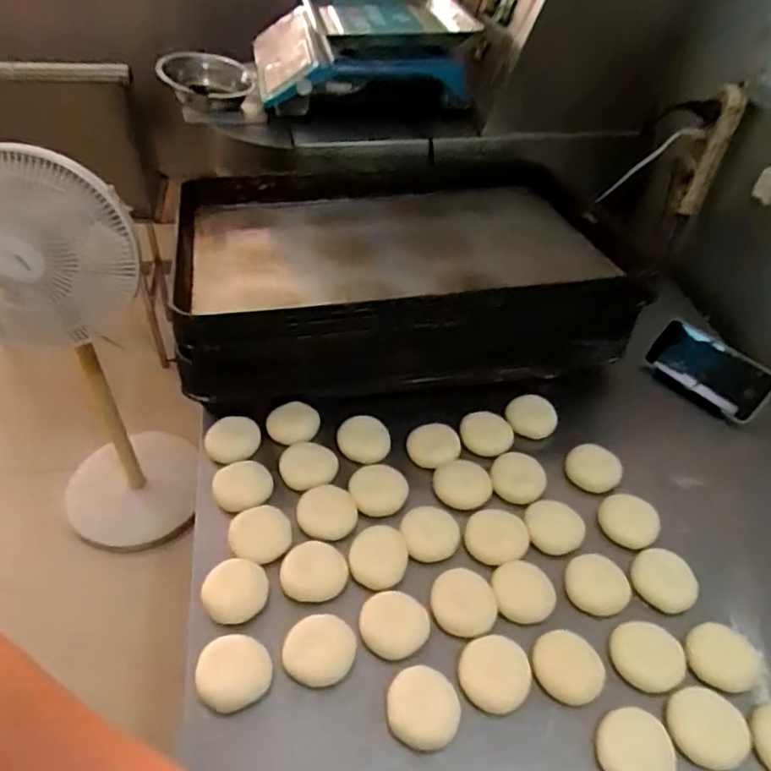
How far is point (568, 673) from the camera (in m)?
0.57
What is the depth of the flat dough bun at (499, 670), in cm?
56.4
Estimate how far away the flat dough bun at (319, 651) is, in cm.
56.9
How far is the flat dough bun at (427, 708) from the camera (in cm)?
53.6
